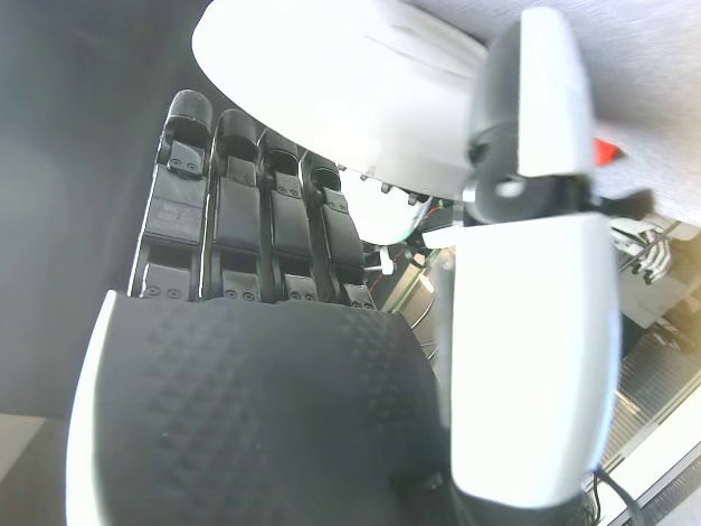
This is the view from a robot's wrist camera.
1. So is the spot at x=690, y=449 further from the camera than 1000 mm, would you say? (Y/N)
N
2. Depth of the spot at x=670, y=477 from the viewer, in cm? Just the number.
41.5
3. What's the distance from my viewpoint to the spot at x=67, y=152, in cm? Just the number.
63.5
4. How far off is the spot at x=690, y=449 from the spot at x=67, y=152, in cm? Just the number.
100.2
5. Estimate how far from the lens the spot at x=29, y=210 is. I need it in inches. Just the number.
25.4
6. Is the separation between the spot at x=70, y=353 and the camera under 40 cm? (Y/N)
N
